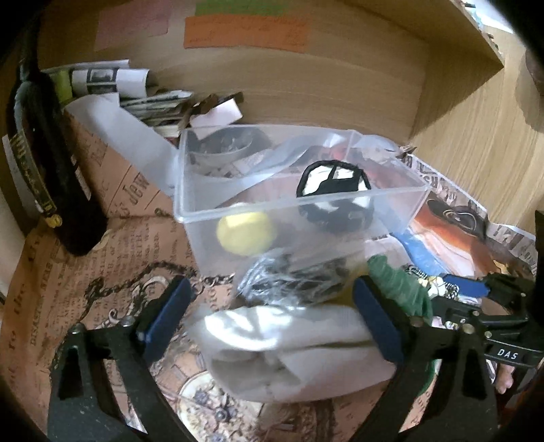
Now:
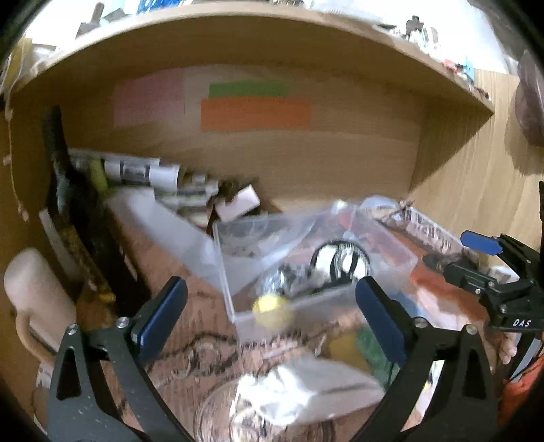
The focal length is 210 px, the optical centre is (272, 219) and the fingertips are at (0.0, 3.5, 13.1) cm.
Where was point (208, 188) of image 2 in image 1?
[182, 93]
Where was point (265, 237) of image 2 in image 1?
[246, 157]
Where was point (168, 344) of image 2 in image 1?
[112, 279]
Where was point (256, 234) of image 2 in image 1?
[234, 151]
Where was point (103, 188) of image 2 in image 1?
[67, 98]
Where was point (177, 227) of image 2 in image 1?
[141, 135]
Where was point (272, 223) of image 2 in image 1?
[256, 142]
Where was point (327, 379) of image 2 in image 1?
[318, 326]
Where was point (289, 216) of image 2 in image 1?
[276, 132]
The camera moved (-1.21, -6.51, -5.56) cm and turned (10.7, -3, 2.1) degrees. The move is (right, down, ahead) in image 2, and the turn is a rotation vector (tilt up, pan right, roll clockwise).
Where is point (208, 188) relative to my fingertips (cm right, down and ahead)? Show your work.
Match in image 1: (182, 93)
Lens distortion: too large to triangulate
Depth by eye ≈ 29.9 cm
Right of the camera ≈ -9.4 cm
Down from the camera ≈ -4.7 cm
From the fingertips = (right, down, depth) - fingertips = (-9.4, -4.7, 29.9) - (0.0, 3.5, 13.1) = (-9.4, -8.2, 16.8) cm
Would the fingertips close on that exact spot? no
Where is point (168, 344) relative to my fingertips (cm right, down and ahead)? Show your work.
Match in image 1: (112, 279)
Lens distortion: too large to triangulate
Depth by eye ≈ 19.8 cm
Right of the camera ≈ -12.6 cm
Down from the camera ≈ 15.2 cm
From the fingertips = (right, down, depth) - fingertips = (-12.6, 15.2, 19.8) - (0.0, 3.5, 13.1) = (-12.6, 11.7, 6.7) cm
Would the fingertips close on that exact spot? no
